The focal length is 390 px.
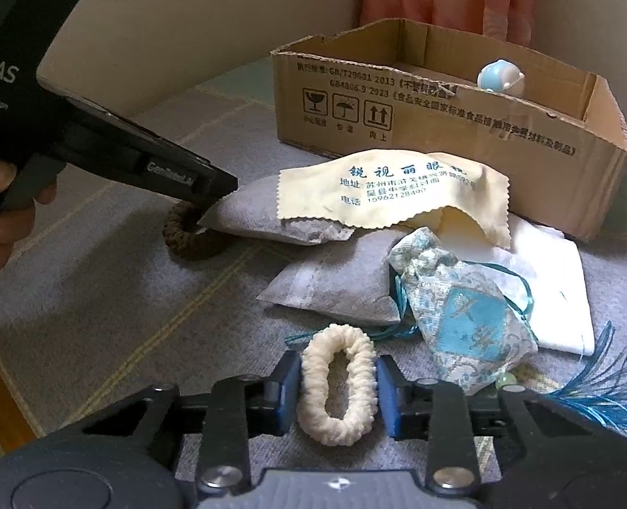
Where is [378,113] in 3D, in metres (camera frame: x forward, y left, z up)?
(0.251, -0.043, 0.095)

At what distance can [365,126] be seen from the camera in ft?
0.865

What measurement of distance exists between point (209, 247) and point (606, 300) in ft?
0.785

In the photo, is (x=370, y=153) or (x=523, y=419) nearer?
(x=523, y=419)

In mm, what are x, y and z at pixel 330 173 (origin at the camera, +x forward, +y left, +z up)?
(214, -9, 45)

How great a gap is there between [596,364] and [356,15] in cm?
78.4

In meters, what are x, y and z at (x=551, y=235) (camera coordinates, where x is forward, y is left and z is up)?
(0.222, -0.153, 0.014)

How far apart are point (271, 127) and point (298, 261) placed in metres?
0.184

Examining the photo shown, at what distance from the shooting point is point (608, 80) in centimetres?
77.3

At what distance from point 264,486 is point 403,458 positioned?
101 mm

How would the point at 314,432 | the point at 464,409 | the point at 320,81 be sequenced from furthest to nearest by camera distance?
the point at 320,81
the point at 314,432
the point at 464,409

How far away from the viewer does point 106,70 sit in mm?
341

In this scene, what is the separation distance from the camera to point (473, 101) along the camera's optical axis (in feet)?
0.689

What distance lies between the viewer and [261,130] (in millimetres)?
332

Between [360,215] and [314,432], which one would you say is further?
[360,215]

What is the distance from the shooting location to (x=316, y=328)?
185 mm

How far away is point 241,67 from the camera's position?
473 millimetres

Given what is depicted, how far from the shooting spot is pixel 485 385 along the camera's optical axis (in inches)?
6.00

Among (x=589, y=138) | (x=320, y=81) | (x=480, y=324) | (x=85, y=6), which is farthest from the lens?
(x=85, y=6)

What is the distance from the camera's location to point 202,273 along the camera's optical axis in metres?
0.212

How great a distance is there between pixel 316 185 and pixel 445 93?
100 mm

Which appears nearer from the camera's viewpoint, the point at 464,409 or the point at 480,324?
the point at 464,409

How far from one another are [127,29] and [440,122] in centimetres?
33.9
